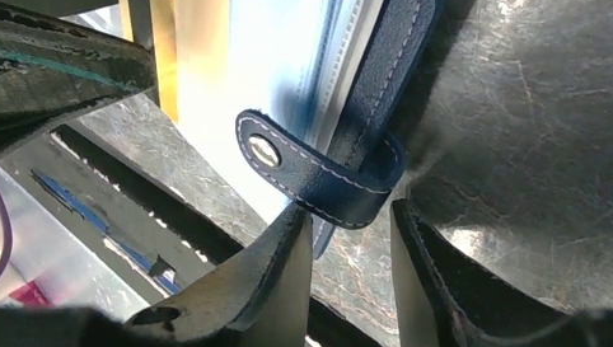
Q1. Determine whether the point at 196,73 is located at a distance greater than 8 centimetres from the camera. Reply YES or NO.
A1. YES

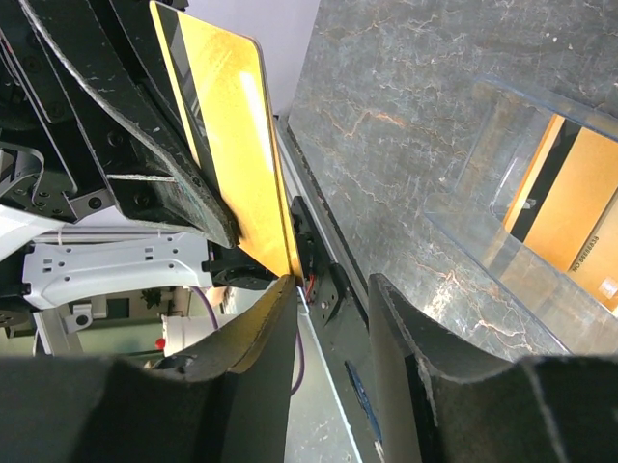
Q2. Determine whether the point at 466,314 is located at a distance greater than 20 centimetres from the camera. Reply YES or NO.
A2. YES

